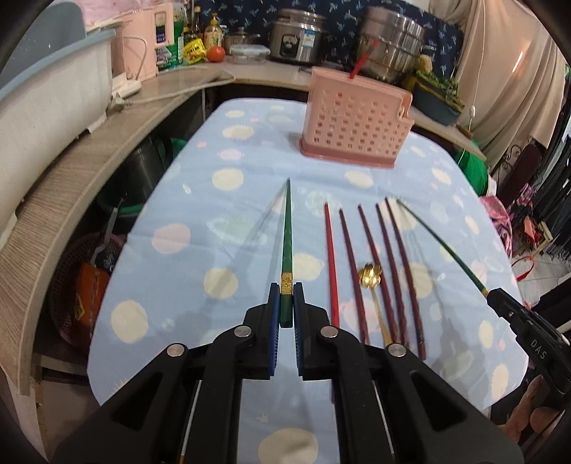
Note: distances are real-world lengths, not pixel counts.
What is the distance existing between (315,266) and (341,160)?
0.698 ft

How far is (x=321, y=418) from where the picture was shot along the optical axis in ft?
0.461

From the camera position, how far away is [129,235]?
22.4 cm

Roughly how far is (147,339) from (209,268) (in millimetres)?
100

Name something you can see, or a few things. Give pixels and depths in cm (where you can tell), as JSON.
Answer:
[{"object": "pink perforated utensil basket", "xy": [353, 120], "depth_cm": 29.7}, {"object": "red chopstick", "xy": [330, 257], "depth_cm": 24.1}, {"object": "green chopstick", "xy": [286, 246]}, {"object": "wooden counter", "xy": [71, 171]}, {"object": "pink kettle", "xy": [143, 43]}, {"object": "blue dotted tablecloth", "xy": [221, 250], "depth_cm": 23.1}]

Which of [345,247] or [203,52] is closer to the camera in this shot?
[345,247]

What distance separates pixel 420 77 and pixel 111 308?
3.534 feet

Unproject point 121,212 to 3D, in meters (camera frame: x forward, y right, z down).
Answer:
(0.417, -0.395, -0.047)

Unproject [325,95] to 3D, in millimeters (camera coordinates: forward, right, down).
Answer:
(270, 57, -197)

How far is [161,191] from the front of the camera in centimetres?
27.0

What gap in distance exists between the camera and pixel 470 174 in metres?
0.748

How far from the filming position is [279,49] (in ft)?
2.133

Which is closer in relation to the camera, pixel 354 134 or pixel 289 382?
pixel 289 382

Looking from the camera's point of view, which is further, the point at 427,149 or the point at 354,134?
the point at 427,149

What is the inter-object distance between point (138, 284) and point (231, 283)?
104 mm

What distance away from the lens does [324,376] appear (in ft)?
0.200

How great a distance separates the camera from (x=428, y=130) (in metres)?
0.598

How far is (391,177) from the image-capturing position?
13.93 inches
